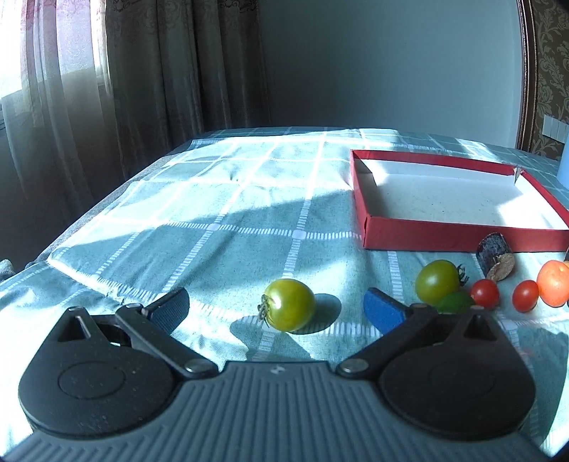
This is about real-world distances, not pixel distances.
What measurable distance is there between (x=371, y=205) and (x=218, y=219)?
17.5 centimetres

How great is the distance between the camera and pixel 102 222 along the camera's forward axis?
30.9 centimetres

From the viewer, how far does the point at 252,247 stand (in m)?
0.246

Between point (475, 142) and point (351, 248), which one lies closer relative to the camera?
point (351, 248)

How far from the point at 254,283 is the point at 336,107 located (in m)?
1.162

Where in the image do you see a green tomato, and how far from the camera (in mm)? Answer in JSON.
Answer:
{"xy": [290, 305], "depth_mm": 154}

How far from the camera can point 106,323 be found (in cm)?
8.0

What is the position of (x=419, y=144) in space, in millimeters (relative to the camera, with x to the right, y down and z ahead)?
(310, -176, 501)

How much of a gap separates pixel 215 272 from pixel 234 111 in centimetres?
109.9

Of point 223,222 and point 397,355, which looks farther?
point 223,222

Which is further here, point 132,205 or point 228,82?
point 228,82

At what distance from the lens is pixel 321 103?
1.172m

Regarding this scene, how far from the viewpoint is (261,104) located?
4.161 feet

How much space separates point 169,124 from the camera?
32.14 inches

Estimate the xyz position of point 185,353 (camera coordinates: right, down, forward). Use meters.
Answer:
(-0.026, 0.036, 0.065)

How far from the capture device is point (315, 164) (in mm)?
407

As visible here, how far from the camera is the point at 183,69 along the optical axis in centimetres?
72.8

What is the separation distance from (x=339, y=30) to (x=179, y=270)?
48.15 inches
